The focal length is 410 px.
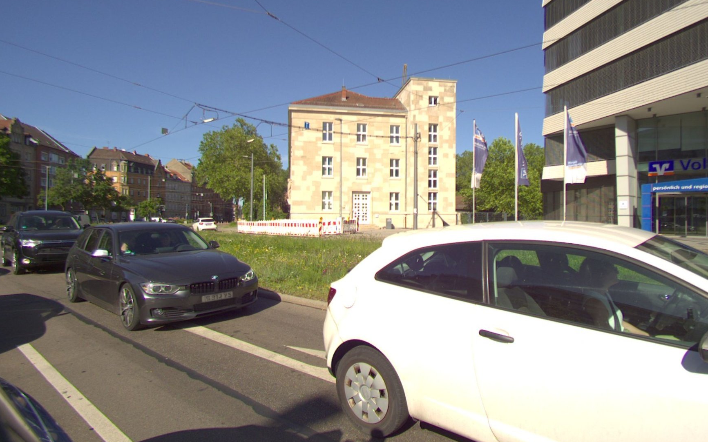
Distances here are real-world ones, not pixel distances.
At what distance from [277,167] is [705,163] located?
56054 millimetres

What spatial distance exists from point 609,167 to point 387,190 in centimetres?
2015

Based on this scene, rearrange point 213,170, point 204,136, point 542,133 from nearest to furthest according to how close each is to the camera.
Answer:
point 542,133 → point 213,170 → point 204,136

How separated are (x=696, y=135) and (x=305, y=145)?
31677mm

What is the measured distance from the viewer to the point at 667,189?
85.0 feet

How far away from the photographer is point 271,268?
393 inches

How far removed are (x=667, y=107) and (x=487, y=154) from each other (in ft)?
42.4

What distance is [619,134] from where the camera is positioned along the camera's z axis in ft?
92.0

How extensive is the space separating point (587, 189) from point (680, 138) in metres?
7.36

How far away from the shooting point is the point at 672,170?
27524mm

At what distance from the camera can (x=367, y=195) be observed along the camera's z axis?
141 feet

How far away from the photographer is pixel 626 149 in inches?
1094

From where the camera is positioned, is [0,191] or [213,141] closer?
[0,191]

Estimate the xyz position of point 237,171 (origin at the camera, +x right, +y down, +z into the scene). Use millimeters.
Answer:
(-19252, -8014, 67653)

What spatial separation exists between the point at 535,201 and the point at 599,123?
3429cm

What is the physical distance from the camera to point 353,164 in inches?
1674

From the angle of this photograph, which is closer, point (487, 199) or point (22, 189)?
point (22, 189)

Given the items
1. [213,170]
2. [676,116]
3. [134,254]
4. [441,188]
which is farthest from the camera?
[213,170]

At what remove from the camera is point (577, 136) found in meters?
20.8

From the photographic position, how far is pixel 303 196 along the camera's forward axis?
4167 centimetres

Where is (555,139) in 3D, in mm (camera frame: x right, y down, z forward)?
(16980, -6729, 34092)

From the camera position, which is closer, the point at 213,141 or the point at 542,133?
the point at 542,133

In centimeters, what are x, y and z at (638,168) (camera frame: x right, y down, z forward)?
(2058, -367, 2917)
